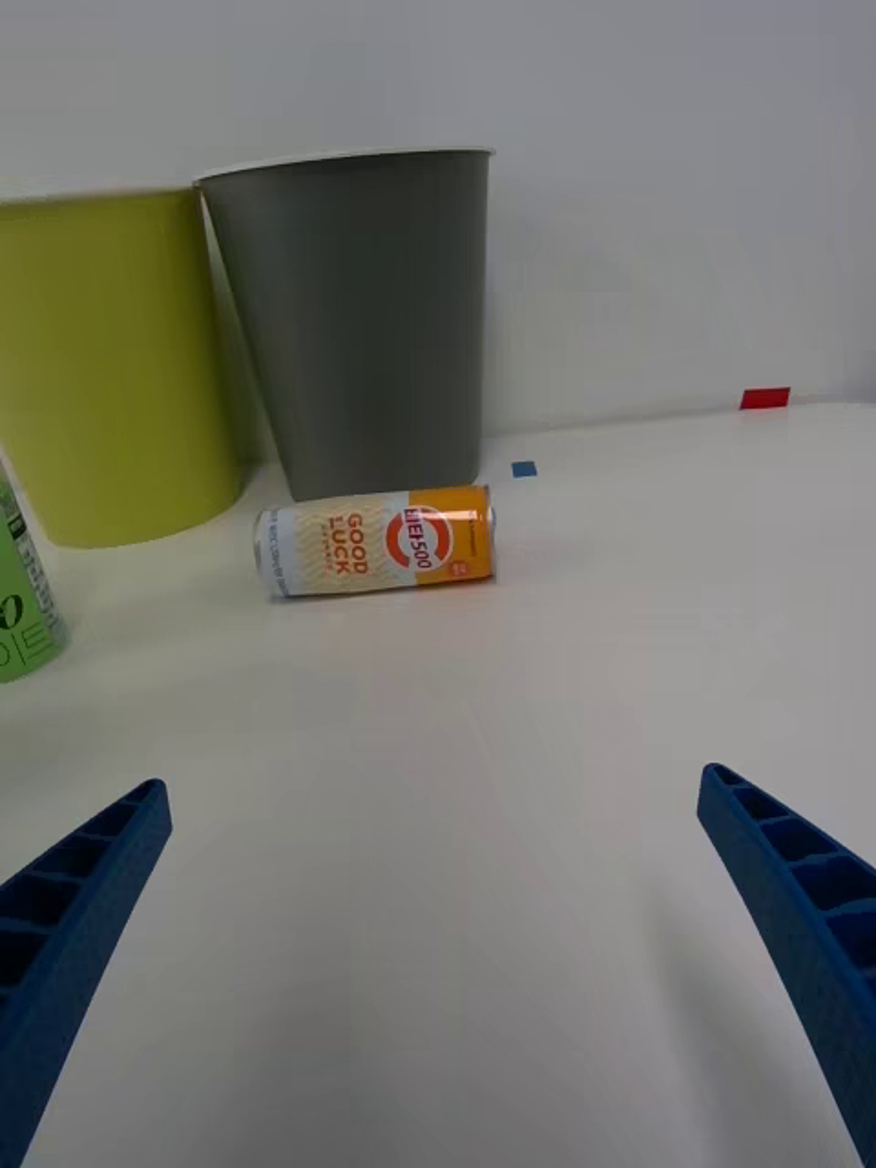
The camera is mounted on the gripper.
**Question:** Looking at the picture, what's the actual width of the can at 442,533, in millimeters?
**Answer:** Maybe 52 millimeters.

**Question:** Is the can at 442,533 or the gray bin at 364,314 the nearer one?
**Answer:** The can is closest.

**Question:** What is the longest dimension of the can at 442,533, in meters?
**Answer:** Around 0.130 meters, longest side.

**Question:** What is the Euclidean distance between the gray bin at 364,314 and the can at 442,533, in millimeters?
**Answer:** Best guess: 171 millimeters.

